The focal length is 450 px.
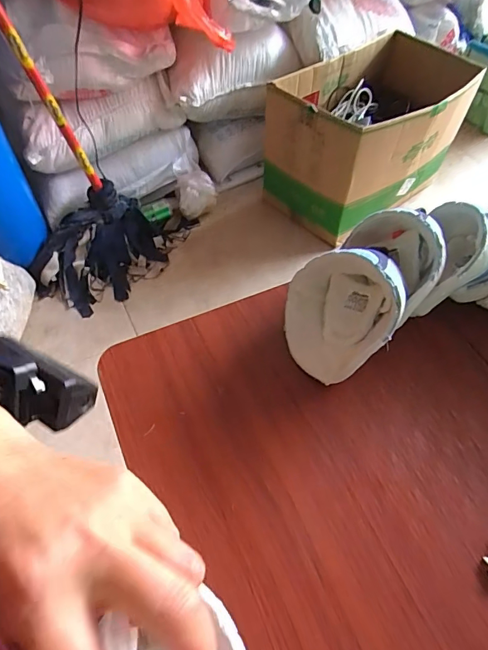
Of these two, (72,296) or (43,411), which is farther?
(72,296)

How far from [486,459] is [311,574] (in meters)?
0.152

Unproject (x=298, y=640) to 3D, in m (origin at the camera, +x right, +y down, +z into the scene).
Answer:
(0.031, 0.183, 0.253)

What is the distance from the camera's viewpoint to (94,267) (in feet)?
3.732

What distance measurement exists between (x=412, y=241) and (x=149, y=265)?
2.913ft

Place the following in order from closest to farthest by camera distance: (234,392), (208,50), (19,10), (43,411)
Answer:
(43,411)
(234,392)
(19,10)
(208,50)

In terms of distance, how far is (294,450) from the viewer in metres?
0.320

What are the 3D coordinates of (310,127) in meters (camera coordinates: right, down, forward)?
(0.152, -0.450, 1.037)

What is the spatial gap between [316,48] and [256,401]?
1173mm

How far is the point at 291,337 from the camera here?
373 millimetres

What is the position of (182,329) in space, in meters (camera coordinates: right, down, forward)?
(-0.053, 0.004, 0.384)

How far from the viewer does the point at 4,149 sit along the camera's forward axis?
1.048 meters

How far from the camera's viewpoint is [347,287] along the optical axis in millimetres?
376

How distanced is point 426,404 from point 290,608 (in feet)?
0.578

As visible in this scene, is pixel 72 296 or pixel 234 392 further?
pixel 72 296

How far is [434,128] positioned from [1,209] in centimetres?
103.9

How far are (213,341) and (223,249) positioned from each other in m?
0.884

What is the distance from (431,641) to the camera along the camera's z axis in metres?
0.251

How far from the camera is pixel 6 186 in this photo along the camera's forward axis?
3.506 ft

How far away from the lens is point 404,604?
0.861 ft

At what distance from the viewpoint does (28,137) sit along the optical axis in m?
1.084

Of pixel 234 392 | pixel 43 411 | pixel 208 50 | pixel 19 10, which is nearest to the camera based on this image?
pixel 43 411
